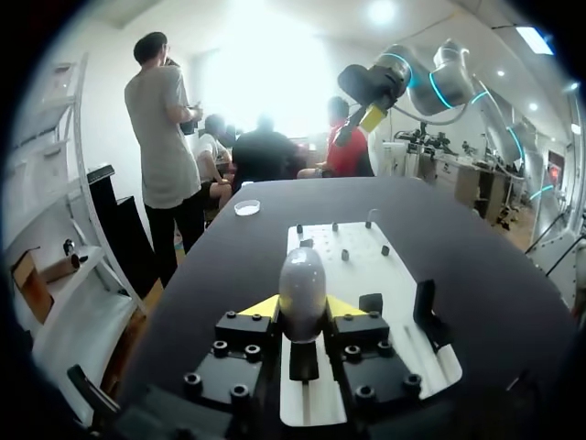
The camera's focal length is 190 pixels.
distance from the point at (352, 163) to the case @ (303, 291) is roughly 143.6 cm
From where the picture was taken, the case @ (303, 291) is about 8.3 cm away.
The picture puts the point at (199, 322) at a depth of 17.3 cm.
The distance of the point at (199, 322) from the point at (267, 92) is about 294.5 cm.
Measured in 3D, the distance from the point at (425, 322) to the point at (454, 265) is 14.0 cm.
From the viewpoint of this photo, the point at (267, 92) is 228.3 cm away.
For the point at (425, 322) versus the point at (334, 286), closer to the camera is the point at (425, 322).
